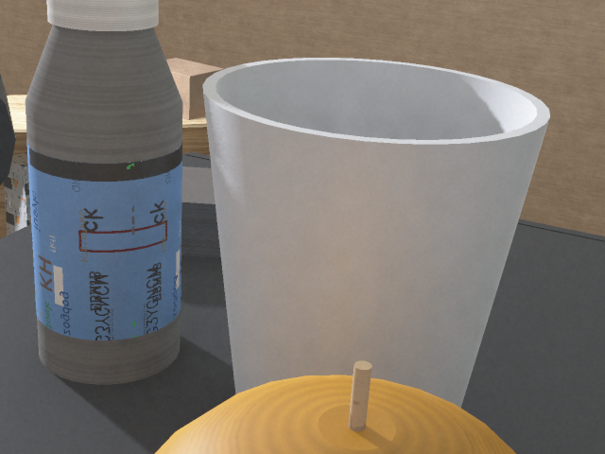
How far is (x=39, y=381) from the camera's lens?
0.27 metres

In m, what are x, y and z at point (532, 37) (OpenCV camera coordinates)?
(0.935, -0.770, 3.660)

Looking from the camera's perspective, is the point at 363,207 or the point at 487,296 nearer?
the point at 363,207

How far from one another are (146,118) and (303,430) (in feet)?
0.44

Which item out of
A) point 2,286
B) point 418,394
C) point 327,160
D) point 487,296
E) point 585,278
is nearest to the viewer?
point 418,394

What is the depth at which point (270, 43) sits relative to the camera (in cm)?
420.4

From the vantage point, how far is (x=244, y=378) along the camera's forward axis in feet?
0.74

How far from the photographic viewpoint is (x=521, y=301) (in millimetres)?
339

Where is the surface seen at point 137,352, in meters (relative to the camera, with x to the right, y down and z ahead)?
(-0.049, 0.037, 0.268)

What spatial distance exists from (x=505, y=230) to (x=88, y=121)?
0.367 ft

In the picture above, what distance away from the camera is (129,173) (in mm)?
246

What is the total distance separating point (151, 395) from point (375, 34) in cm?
381.8

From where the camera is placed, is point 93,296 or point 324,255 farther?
point 93,296

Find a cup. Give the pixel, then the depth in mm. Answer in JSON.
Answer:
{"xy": [365, 215], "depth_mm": 185}

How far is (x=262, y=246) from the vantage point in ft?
0.66

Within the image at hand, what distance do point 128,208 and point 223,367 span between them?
0.207 ft

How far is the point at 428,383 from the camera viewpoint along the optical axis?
0.21 m

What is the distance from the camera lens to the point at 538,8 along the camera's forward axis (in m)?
3.61
